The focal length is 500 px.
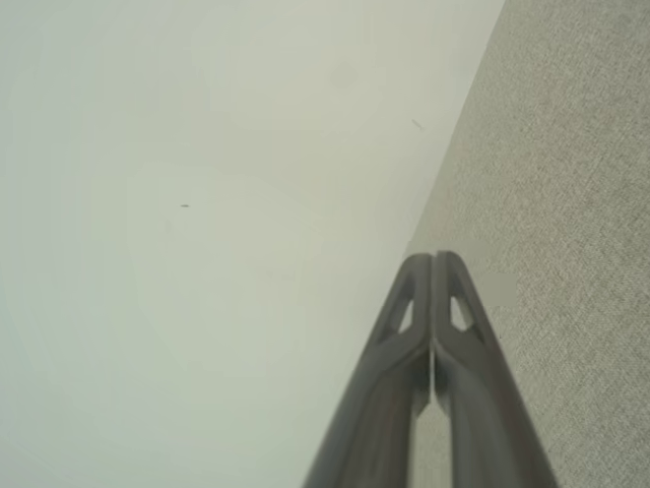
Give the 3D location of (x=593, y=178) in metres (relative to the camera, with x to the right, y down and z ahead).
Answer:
(0.120, -0.030, 0.206)

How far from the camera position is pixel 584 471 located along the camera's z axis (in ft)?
0.56

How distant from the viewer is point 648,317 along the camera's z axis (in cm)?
15.7

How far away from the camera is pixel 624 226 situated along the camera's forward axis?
18.0cm

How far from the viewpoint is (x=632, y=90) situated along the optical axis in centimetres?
19.1

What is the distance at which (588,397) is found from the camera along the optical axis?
0.18 m

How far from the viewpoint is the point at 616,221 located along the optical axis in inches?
7.31

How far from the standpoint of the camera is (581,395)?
182 mm

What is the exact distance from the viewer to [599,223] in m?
0.20

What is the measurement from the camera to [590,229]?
201 mm
